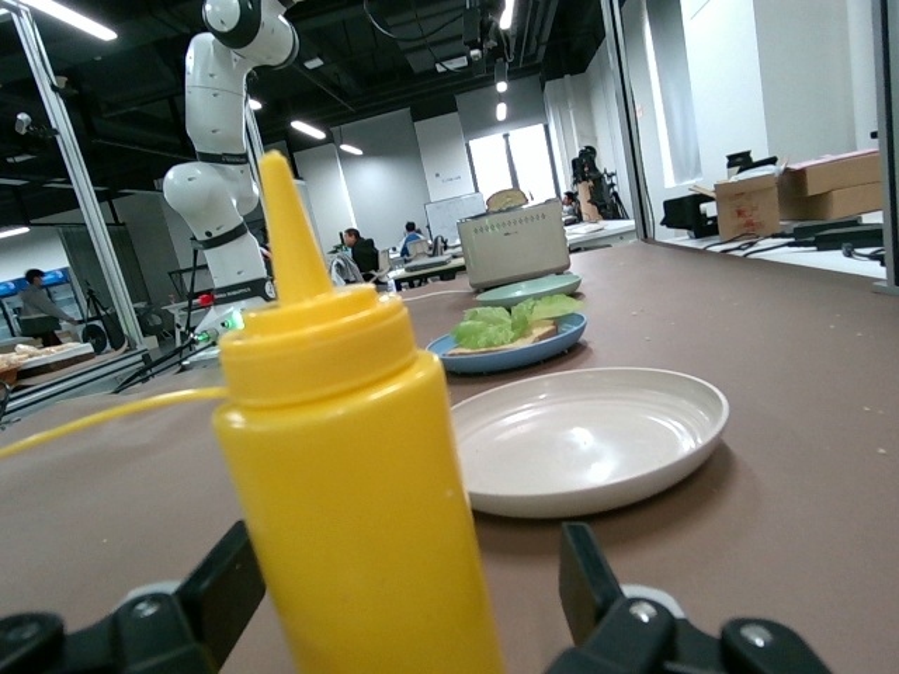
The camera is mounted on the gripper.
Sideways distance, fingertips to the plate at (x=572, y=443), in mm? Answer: 93 to the right
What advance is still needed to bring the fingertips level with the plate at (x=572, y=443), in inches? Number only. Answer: 7.8
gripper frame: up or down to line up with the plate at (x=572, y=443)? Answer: down
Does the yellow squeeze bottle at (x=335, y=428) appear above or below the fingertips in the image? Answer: above
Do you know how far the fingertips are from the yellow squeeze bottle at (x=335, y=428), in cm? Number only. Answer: 8.7
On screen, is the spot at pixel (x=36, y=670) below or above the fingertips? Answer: below
